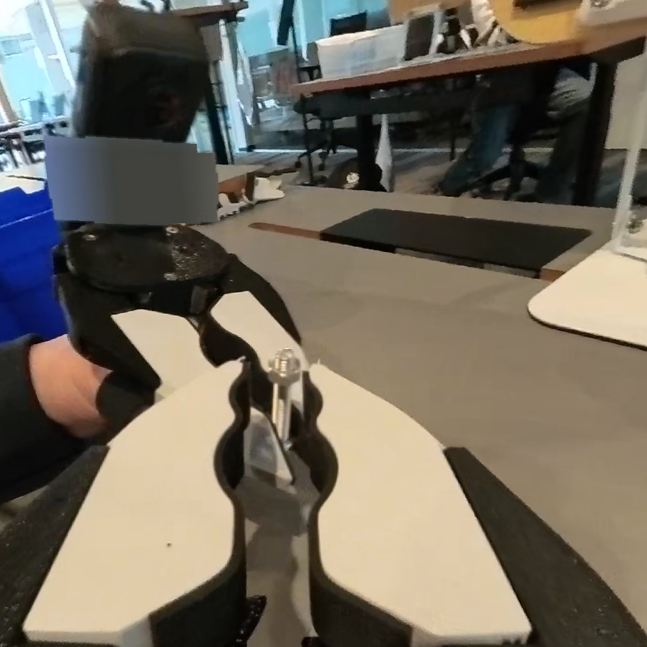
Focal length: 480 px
in the picture how much farther away the surface at (157, 274) is than the bolt @ (284, 394)
Answer in a sentence. Taking the bolt @ (284, 394) as the reference, the surface at (157, 274) is farther away by 0.059 m.
in the picture how much farther away the surface at (515, 319) is than the surface at (509, 485)
Answer in a sentence. Taking the surface at (509, 485) as the reference, the surface at (515, 319) is farther away by 0.133 m.
in the picture how much farther away the surface at (333, 242) is than the surface at (559, 298)
Answer in a sentence. Taking the surface at (559, 298) as the reference, the surface at (333, 242) is farther away by 0.219 m.
0.04 m: is the surface at (70, 513) farther than that from the camera? (Y/N) Y
What's the straight distance from the surface at (333, 242) over to the bolt @ (284, 394)? Answer in a sentence. A string stretched from the surface at (333, 242) to the bolt @ (284, 394) would measure 0.443 m.
Is the separation between the surface at (470, 547) and the camera under 0.1 m? (Y/N) Y
Could you tell me how far apart the surface at (509, 485) and the surface at (470, 547) really are? Answer in a sentence. The direct distance between the surface at (509, 485) and the surface at (470, 547) works out to 0.158 m.
What's the 3D distance the surface at (515, 319) to the surface at (559, 298)? Answer in a sentence. The Euclidean distance from the surface at (515, 319) to the surface at (559, 298) measures 0.038 m.
